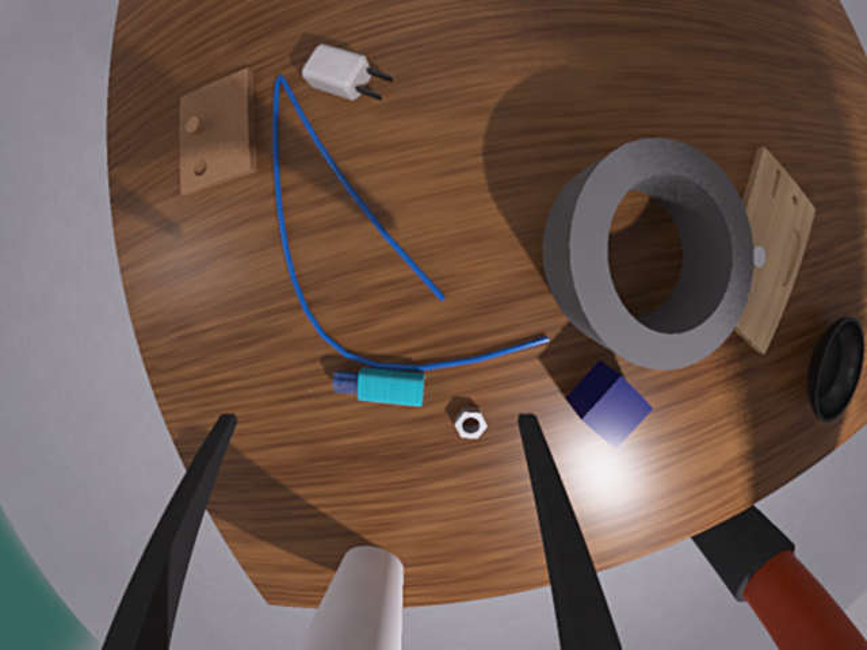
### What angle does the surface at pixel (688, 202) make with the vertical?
~0 degrees.

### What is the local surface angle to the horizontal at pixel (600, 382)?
~90 degrees.

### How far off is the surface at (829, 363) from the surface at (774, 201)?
~162 mm.

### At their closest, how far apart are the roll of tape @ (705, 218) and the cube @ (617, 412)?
~10 mm.

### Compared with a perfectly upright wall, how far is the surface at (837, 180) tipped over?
~90 degrees.

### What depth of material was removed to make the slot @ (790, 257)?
~4 mm.

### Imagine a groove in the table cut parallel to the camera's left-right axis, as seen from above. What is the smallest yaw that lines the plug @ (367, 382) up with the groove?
~5 degrees.

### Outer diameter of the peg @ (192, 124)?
~11 mm.

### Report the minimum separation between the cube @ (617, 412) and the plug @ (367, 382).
~84 mm.

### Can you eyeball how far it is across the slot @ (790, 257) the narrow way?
~15 mm.

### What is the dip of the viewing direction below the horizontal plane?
~79 degrees.

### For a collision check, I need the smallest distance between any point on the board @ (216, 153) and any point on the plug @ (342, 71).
~41 mm.

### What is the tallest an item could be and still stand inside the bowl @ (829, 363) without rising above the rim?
~20 mm.

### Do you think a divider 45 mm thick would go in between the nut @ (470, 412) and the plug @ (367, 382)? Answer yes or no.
No.

